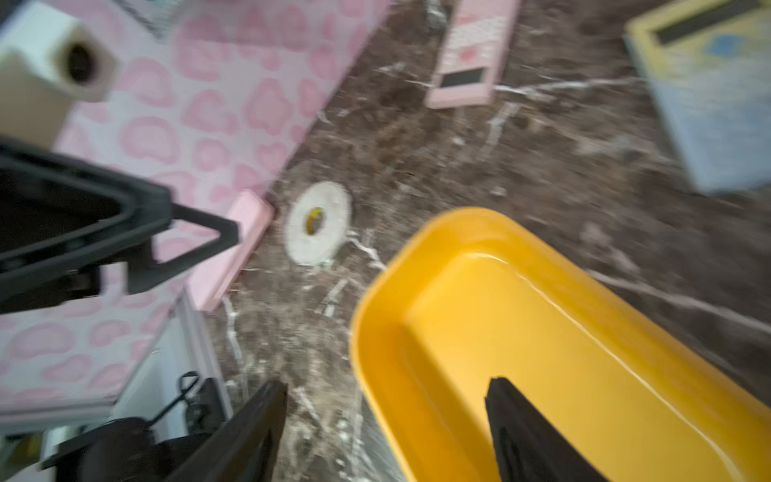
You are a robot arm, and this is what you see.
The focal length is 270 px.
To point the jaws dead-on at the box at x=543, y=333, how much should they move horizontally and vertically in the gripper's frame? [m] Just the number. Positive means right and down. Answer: 0.128, 0.071
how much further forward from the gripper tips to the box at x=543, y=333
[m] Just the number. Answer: 0.102
